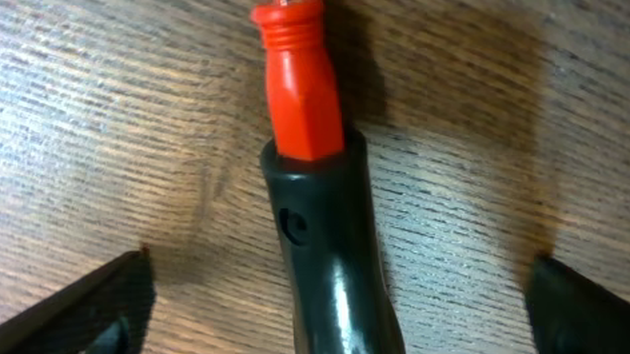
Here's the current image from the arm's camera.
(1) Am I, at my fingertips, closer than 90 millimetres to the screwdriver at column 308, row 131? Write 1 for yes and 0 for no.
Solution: 1
